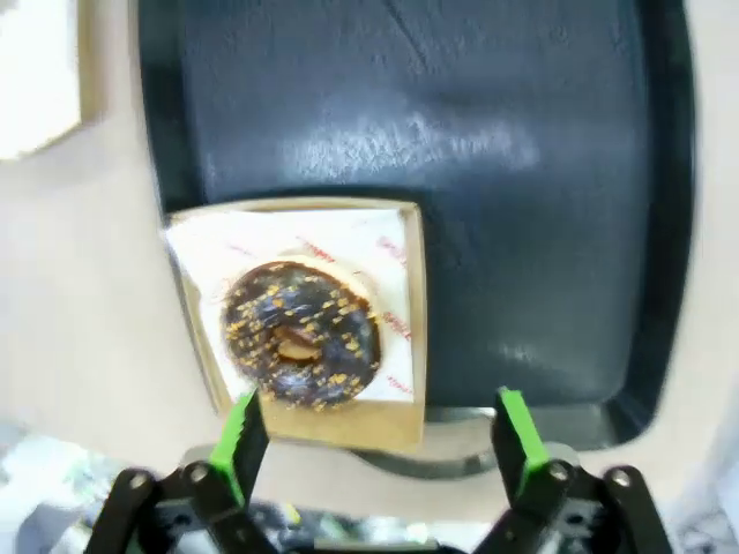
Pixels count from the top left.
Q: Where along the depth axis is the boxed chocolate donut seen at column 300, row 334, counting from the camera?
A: I'd say 0.223 m.
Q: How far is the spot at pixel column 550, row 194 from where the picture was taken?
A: Around 0.199 m.
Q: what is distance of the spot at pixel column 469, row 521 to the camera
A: Maybe 0.309 m.
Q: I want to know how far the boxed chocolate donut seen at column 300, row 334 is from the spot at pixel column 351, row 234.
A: Looks like 0.062 m.
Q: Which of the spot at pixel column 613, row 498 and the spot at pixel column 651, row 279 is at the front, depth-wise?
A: That's the spot at pixel column 613, row 498.
